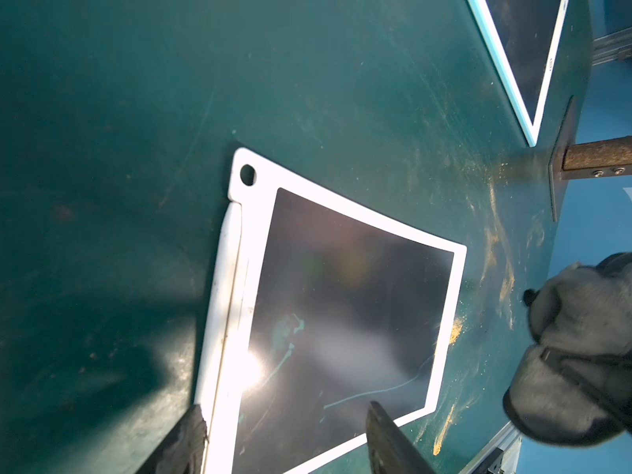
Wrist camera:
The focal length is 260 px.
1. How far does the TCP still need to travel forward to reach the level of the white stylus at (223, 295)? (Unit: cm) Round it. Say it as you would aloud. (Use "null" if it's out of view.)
three centimetres
